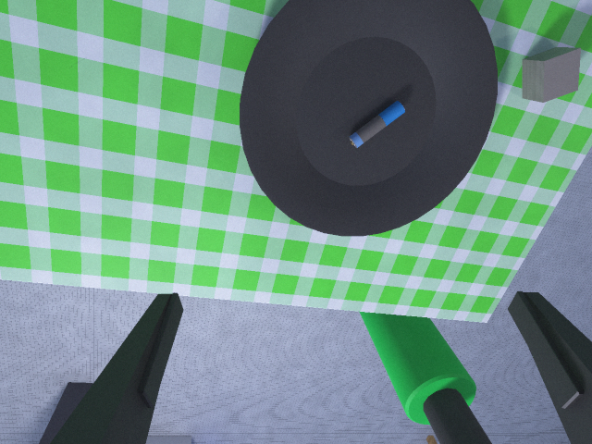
Of the two, the plate @ [349, 84] and the spot at [271, 414], which one is farther back? Ranking the plate @ [349, 84] and the spot at [271, 414] by depth, the farther comes out as the spot at [271, 414].
Of the two, the spot at [237, 443] and the block @ [550, 74], which one is farther back? Ranking the spot at [237, 443] and the block @ [550, 74] by depth, the farther comes out as the spot at [237, 443].
Of the two, the spot at [507, 395] and the battery @ [376, 124], which one is farther back? Ranking the spot at [507, 395] and the battery @ [376, 124] by depth, the farther comes out as the spot at [507, 395].
From the camera, how far is the spot at [68, 48]? The range from the camera to the spot at [68, 48] is 0.227 m.
How far off is the spot at [437, 11] from whoever took this picture? From the lens, the spot at [437, 11] is about 0.238 m away.
Can you measure the block @ [550, 74] to the plate @ [349, 84]? The vector from the block @ [550, 74] to the plate @ [349, 84] has a length of 0.147 m.
Please report the distance between the lens and the spot at [490, 74]. The range from the camera to the spot at [490, 74] is 0.260 m.
